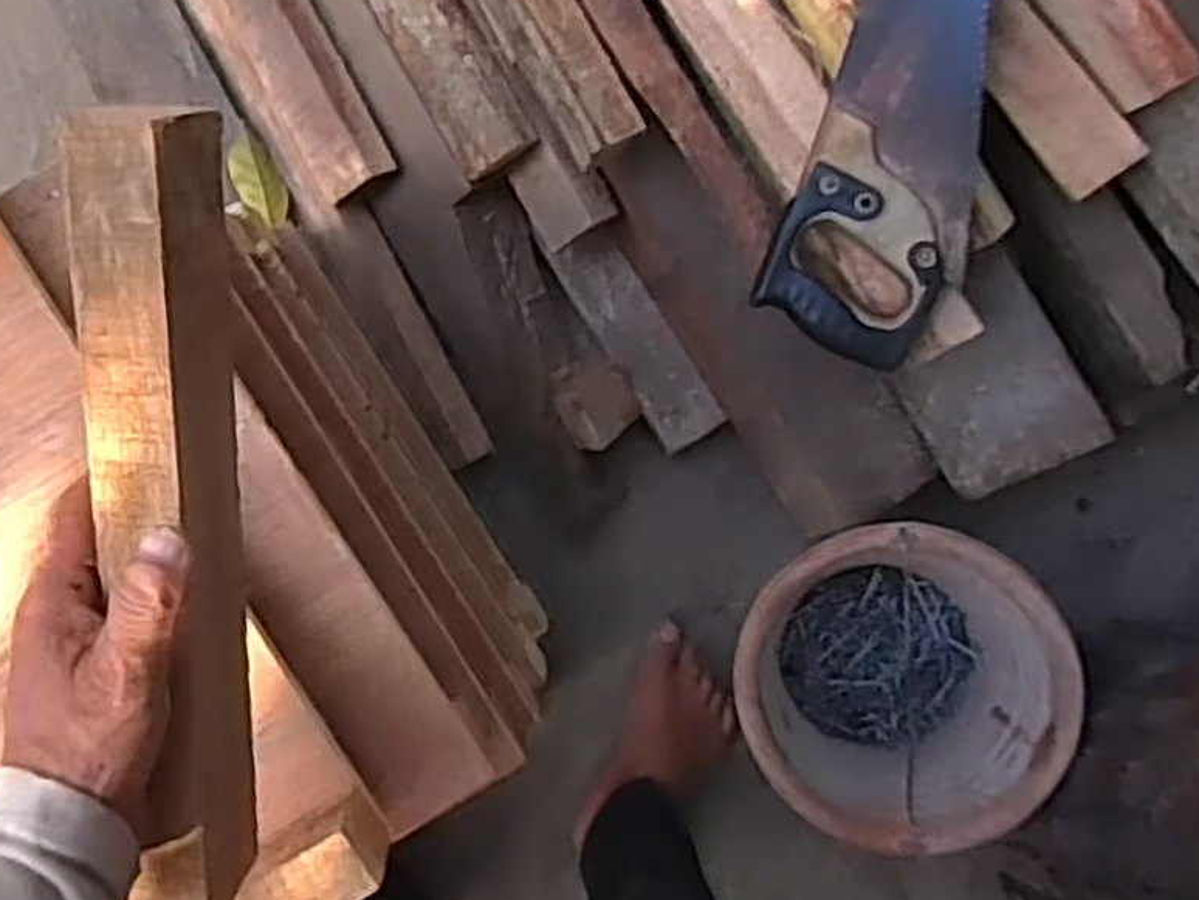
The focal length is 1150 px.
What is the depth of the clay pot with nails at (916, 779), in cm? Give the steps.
Edges: (733, 689), (1087, 689)
Physical size ≈ 29.5 cm
Size in the image = 1087 − 733 = 354 px
Depth = focal length × physical size / size in the image = 1150 × 29.5 / 354 = 95.8 cm
